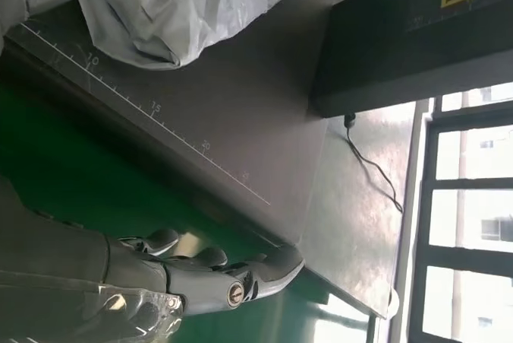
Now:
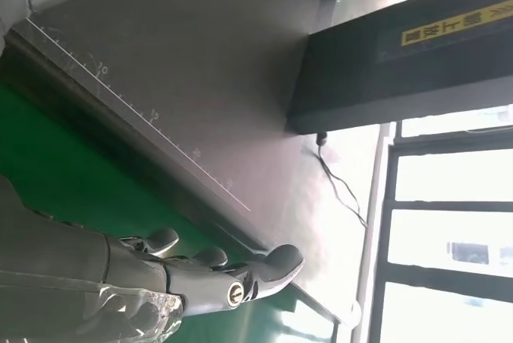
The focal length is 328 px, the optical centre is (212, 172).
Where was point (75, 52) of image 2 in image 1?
[60, 44]
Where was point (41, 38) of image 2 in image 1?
[20, 30]
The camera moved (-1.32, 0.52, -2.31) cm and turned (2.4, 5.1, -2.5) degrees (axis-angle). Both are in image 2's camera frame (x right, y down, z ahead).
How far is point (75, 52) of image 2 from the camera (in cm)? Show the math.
In image 1: (60, 44)
Lens distortion: small
Corrected for the turn = (60, 44) rotated by (-2.4, -5.1, 2.5) degrees = (31, 47)
Shift in x = 31 − 75 = -44 px
Pixels from centre = 31 − 212 = -181 px
Depth = (focal length × move right − pixels from centre × move ahead) / shift = (328 × (-1.32) − (-181) × (-2.31)) / (-44) = (-432.96 − 418.11) / (-44) = -851.07 / (-44) = 19.3 cm
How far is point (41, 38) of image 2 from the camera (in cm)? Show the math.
In image 1: (20, 30)
Lens distortion: small
Corrected for the turn = (20, 30) rotated by (-2.4, -5.1, 2.5) degrees = (-11, 29)
Shift in x = -11 − 41 = -52 px
Pixels from centre = -11 − 212 = -223 px
Depth = (focal length × move right − pixels from centre × move ahead) / shift = (328 × (-1.32) − (-223) × (-2.31)) / (-52) = (-432.96 − 515.13) / (-52) = -948.09 / (-52) = 18.2 cm
